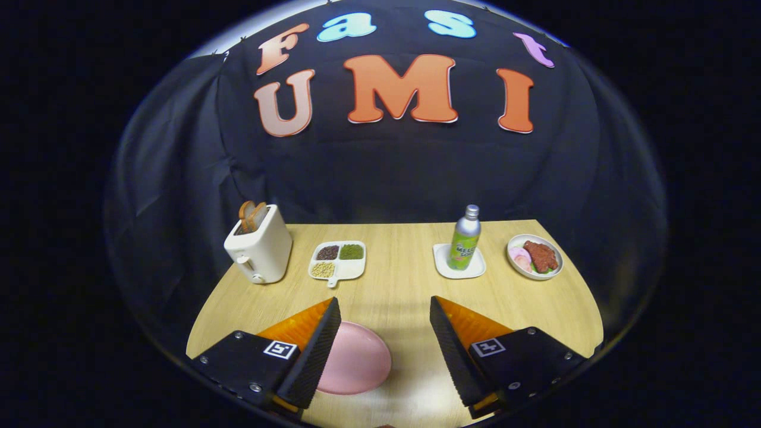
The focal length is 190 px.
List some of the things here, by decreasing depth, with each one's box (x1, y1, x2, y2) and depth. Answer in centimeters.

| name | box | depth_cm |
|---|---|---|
| orange letter | [253, 70, 315, 137] | 56.0 |
| orange letter | [344, 55, 458, 123] | 49.8 |
| white divided tray | [308, 241, 367, 288] | 48.8 |
| brown meat | [524, 241, 558, 273] | 40.5 |
| bread slice | [238, 200, 256, 233] | 40.1 |
| bread slice | [244, 202, 267, 232] | 39.5 |
| white toaster | [224, 204, 293, 284] | 39.2 |
| green bottle | [447, 204, 481, 270] | 39.1 |

